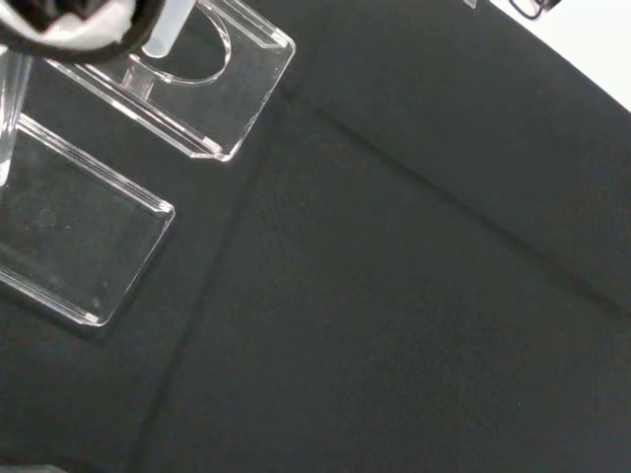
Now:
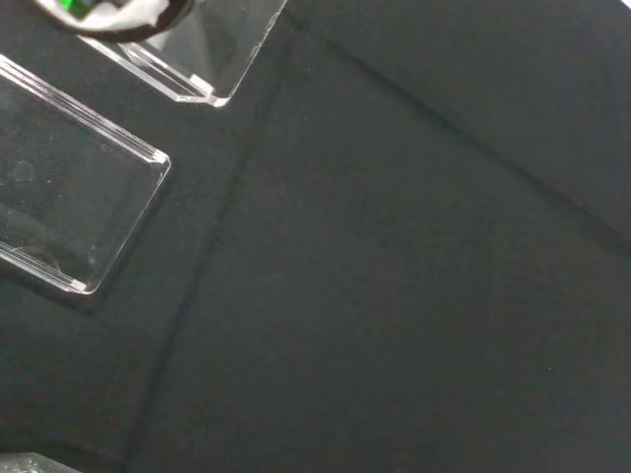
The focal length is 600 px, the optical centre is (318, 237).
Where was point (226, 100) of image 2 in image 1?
[230, 156]
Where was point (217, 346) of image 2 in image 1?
[212, 376]
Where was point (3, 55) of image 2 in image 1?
[31, 119]
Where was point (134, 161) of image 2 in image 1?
[142, 210]
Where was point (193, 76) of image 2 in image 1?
[205, 138]
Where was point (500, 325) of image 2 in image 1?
[473, 364]
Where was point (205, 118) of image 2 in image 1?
[208, 173]
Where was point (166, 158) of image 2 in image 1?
[170, 207]
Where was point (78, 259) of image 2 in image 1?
[91, 295]
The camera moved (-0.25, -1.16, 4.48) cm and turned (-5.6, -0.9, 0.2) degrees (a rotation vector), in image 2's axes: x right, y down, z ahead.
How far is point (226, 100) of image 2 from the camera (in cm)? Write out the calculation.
Match in image 1: (230, 156)
Lens distortion: small
Corrected for the turn = (230, 156) rotated by (5.6, 0.9, -0.2) degrees = (238, 96)
Parallax in x = 238 − 226 = 12 px
Pixels from centre = 238 − 318 = -80 px
Depth = (focal length × move right − pixels from centre × move ahead) / parallax = (600 × (-0.25) − (-80) × 4.48) / 12 = (-150 − (-358.4)) / 12 = 208.4 / 12 = 17.4 cm
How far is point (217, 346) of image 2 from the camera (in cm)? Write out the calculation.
Match in image 1: (212, 376)
Lens distortion: small
Corrected for the turn = (212, 376) rotated by (5.6, 0.9, -0.2) degrees = (224, 315)
Parallax in y = 315 − 346 = -31 px
Pixels from centre = 315 − 237 = 78 px
Depth = (focal length × move down − pixels from centre × move ahead) / parallax = (600 × (-1.16) − 78 × 4.48) / (-31) = (-696 − 349.44) / (-31) = -1045.44 / (-31) = 33.7 cm
